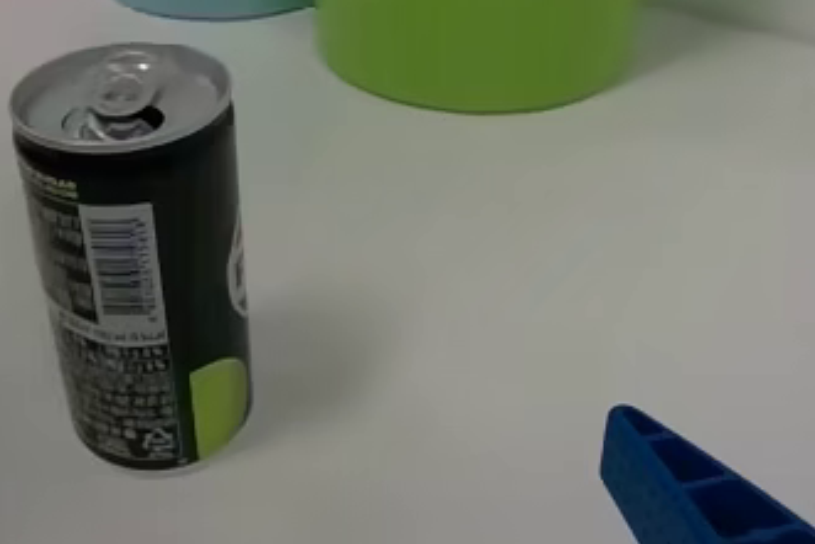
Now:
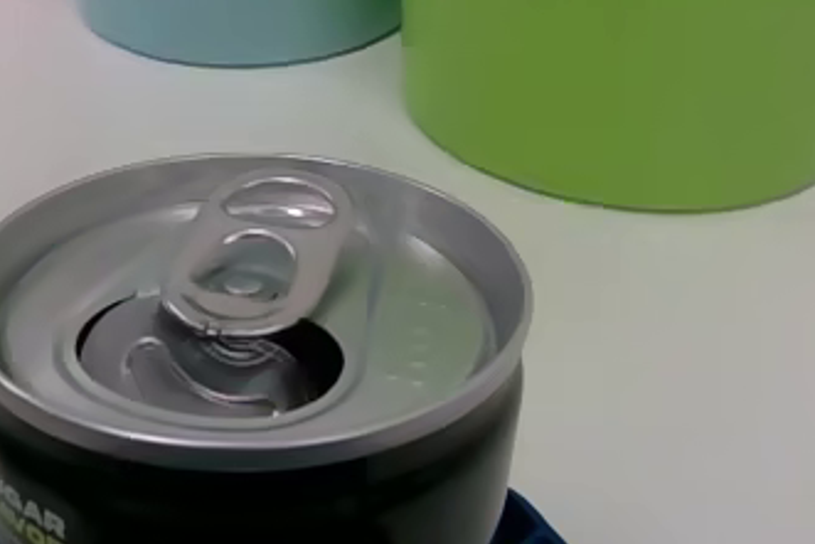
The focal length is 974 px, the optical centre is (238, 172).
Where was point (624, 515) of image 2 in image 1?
[368, 264]
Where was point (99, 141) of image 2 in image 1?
hidden
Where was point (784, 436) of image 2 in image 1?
[486, 232]
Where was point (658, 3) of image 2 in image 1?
out of view
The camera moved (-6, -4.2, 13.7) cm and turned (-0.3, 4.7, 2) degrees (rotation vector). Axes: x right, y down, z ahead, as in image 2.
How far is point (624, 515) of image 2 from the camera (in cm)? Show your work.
Same point in image 1: (368, 264)
Lens distortion: small
Corrected for the turn = (368, 264) rotated by (0.3, -4.7, -2) degrees = (290, 255)
Parallax in x = 290 − 624 = -334 px
Pixels from centre = 290 − 238 = 52 px
Depth = (focal length × move right − pixels from centre × move ahead) / parallax = (974 × (-6) − 52 × 13.7) / (-334) = (-5844 − 712.4) / (-334) = -6556.4 / (-334) = 19.6 cm
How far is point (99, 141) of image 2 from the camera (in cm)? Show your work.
Same point in image 1: hidden, so can't triangulate
Depth ≈ 33.0 cm
